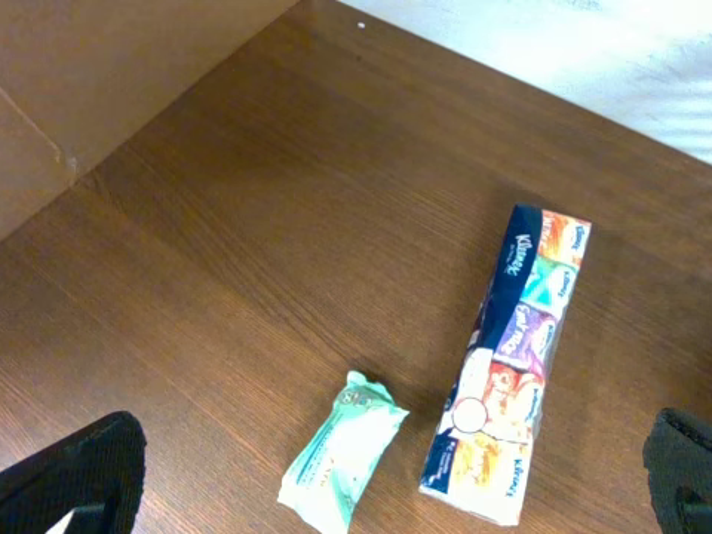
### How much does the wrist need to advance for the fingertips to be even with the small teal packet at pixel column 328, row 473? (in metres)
0.186 m.

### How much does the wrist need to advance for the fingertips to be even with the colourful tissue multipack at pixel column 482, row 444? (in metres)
0.192 m.

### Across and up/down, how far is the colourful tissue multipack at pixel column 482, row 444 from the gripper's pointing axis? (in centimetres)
5.2 cm to the right, 20.2 cm down.

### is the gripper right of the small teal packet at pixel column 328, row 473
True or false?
True.

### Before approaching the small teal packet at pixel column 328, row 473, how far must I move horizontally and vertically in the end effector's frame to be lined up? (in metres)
0.063 m to the left, 0.226 m down.

